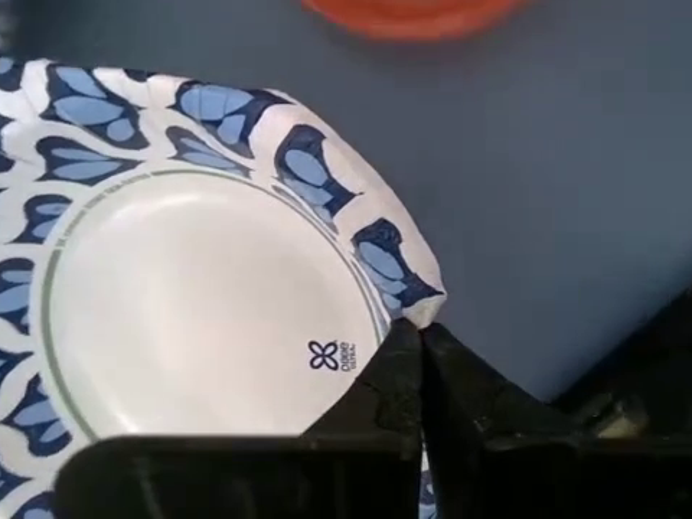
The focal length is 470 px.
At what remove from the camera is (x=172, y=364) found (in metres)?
0.16

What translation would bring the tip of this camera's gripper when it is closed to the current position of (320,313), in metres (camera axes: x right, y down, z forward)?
(-0.024, -0.003, 0.033)

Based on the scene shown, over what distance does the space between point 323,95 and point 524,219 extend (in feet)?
0.37

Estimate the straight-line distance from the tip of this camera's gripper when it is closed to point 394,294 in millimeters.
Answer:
12

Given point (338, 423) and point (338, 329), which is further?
point (338, 329)

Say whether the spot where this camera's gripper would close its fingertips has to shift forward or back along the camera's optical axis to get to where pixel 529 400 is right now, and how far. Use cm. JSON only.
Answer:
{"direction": "back", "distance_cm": 4.1}

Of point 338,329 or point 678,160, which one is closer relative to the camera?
point 338,329

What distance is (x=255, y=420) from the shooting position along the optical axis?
0.15 metres

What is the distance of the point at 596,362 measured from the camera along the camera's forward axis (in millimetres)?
234

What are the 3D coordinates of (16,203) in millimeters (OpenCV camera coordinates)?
(-102, -17, 150)

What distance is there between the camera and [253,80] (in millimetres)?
233

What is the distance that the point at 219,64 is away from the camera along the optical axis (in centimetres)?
23.5

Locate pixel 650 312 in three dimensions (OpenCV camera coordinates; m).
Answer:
(0.149, 0.026, 0.218)

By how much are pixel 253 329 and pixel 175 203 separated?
46mm

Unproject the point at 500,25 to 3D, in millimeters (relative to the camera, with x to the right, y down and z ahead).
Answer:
(66, -100, 195)

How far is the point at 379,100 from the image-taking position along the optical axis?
0.22 m

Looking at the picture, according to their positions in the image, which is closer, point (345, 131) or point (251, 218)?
point (251, 218)

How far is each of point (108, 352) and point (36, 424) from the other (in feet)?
0.10

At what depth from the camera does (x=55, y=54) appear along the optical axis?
25.8 centimetres

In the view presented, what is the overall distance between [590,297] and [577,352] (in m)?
0.03

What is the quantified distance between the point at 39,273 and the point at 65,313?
0.02 m

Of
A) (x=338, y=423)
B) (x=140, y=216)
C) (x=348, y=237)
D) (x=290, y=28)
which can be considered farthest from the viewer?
(x=290, y=28)

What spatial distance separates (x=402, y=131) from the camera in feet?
0.72

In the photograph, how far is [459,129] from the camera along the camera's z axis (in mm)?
213

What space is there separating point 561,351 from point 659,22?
0.15 metres

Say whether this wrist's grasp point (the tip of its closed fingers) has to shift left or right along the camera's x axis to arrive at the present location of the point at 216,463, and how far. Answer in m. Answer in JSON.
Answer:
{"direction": "left", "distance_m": 0.026}

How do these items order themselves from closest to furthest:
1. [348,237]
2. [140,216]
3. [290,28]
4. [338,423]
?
[338,423], [348,237], [140,216], [290,28]
